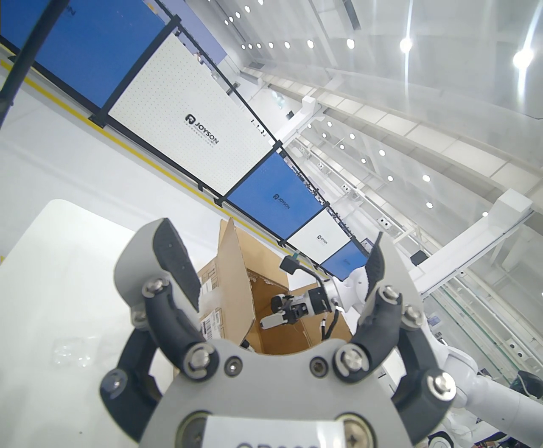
camera depth of the spot at <450, 80> ... 4.51 meters
true distance the spot at <450, 80> to the spot at <317, 100> ... 4.37 meters
the spot at <204, 151> distance to camera ... 2.37 meters
the spot at <218, 224> camera distance ... 2.44 meters
3D dist the spot at <218, 224> to the spot at <204, 151> ... 0.89 meters
depth of the spot at <384, 199> ... 8.15 meters
viewer distance to the spot at <78, 343> ... 0.30 meters
